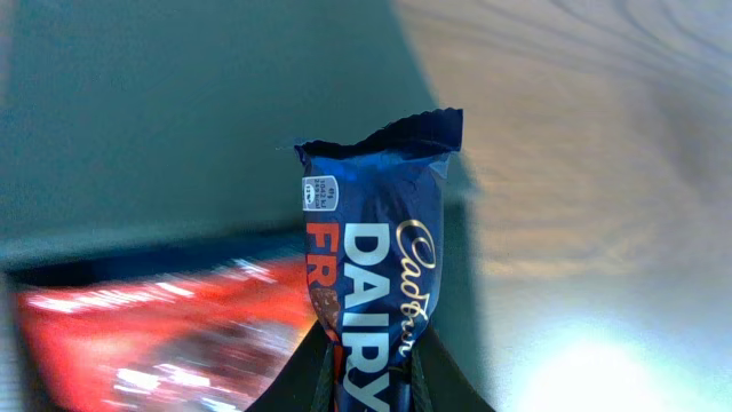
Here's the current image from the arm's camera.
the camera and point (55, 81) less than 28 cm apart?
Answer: yes
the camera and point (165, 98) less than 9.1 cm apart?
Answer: no
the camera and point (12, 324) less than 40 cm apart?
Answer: yes
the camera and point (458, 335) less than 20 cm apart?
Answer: no
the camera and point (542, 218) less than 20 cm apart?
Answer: no
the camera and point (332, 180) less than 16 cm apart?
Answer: yes
